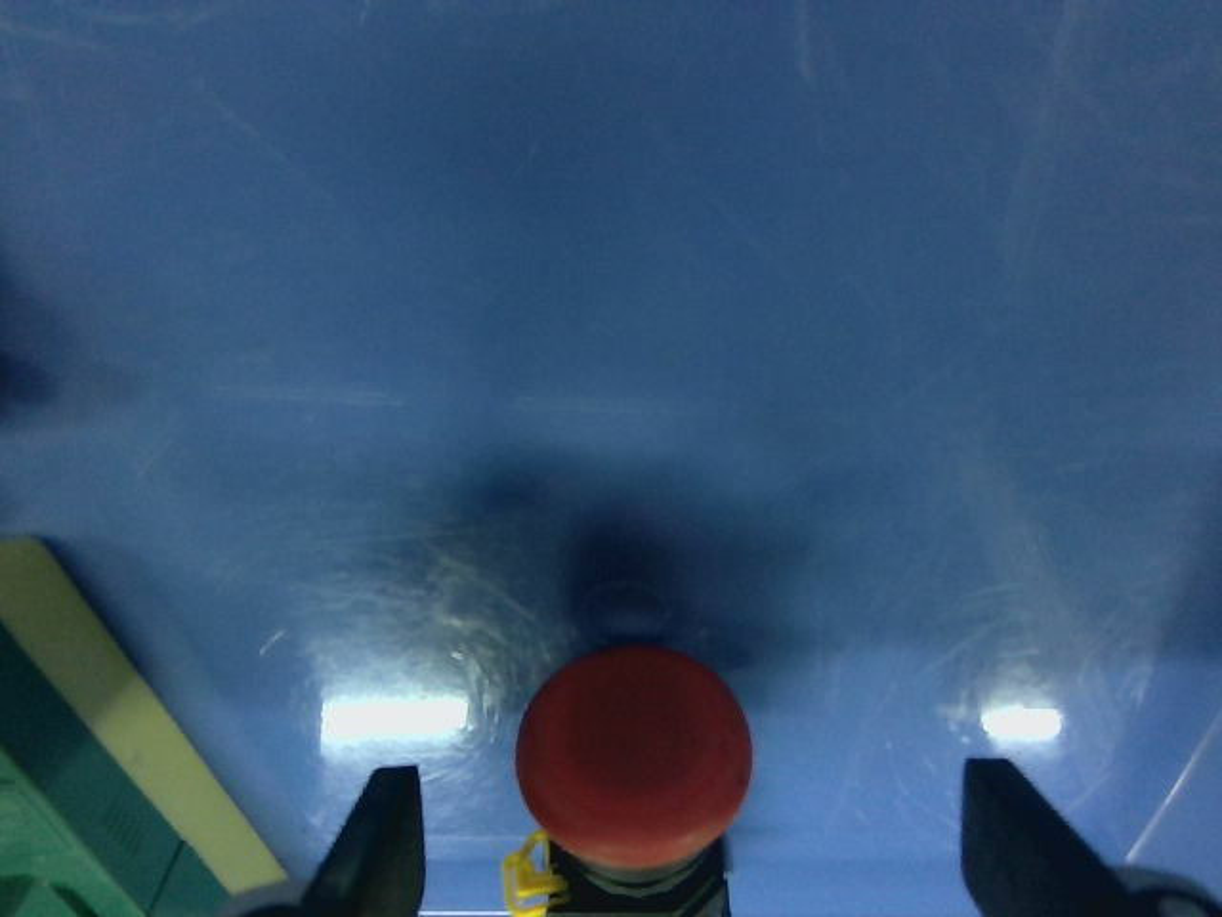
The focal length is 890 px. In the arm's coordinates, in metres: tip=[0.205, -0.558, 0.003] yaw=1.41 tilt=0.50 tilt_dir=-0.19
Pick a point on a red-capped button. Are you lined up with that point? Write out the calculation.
Red-capped button: at (634, 740)
Spot straight below the gripper: (685, 779)
Offset right in the image ~ -0.010 m
Offset up in the image ~ 0.023 m
Image right, in the arm's axes = (cos(yaw), sin(yaw)) = (cos(1.41), sin(1.41)) = (0.160, 0.987)
Image up, in the arm's axes = (-sin(yaw), cos(yaw)) = (-0.987, 0.160)
Move = offset right * image right + offset up * image up = -0.010 * (0.160, 0.987) + 0.023 * (-0.987, 0.160) = (-0.024, -0.006) m
Goal = tip + move = (0.205, -0.558) + (-0.024, -0.006) = (0.181, -0.564) m
Length of the move = sqrt((-0.024)**2 + (-0.006)**2) = 0.025 m
Lined up (within 0.02 m)? 0.025 >= 0.02, so no
